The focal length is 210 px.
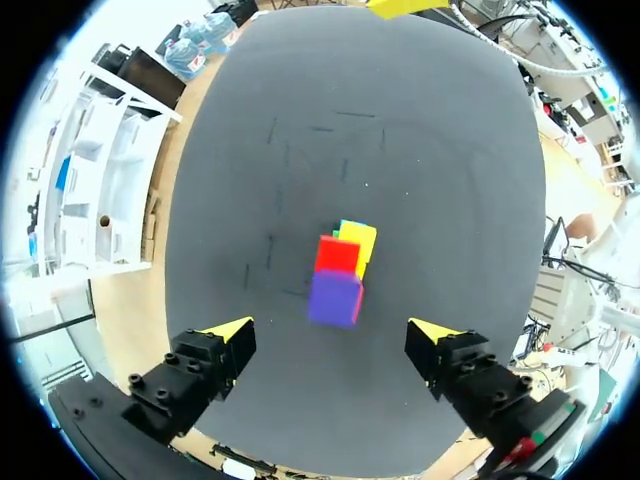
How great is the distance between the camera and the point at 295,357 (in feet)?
0.931

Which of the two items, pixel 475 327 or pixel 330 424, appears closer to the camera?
pixel 475 327

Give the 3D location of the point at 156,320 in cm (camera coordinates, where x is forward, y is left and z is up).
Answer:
(116.0, 136.8, -60.3)

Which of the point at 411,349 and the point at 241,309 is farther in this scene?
the point at 241,309

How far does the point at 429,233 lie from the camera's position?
0.258 metres

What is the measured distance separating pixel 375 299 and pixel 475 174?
0.780ft

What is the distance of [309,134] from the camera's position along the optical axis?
26.9cm

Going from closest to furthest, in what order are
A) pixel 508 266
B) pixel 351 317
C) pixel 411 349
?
pixel 411 349, pixel 351 317, pixel 508 266

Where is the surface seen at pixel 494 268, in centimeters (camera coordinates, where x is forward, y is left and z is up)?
(24.8, -25.2, -3.7)

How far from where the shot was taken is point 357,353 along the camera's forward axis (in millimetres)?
274

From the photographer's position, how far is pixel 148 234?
41.76 inches

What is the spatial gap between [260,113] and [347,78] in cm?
15.1

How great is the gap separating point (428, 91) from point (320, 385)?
50.7 cm

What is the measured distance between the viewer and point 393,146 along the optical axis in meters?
0.258

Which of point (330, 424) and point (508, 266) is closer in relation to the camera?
point (508, 266)

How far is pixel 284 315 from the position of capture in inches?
11.13

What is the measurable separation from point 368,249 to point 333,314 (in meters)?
0.064

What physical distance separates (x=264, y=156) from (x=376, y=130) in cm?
16.4

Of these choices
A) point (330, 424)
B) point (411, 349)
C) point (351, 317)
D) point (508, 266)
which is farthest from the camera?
point (330, 424)

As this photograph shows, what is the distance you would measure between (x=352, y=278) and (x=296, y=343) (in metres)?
0.179

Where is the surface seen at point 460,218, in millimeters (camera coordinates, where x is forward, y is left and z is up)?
(252, -183, 36)

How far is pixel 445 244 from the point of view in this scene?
10.09 inches

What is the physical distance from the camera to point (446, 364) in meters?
0.060
